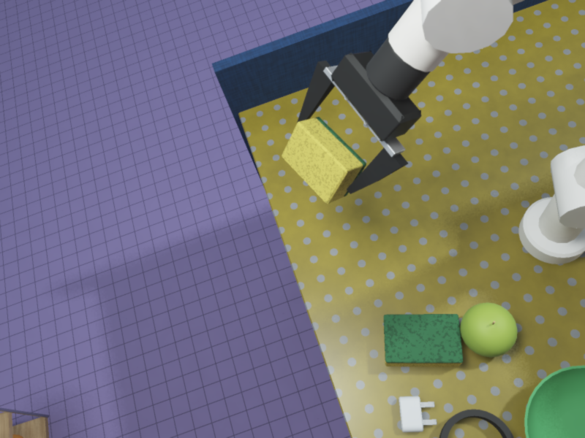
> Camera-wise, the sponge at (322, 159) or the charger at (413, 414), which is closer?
the sponge
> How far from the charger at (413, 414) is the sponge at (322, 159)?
approximately 36.2 centimeters
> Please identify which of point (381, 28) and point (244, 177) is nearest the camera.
point (381, 28)
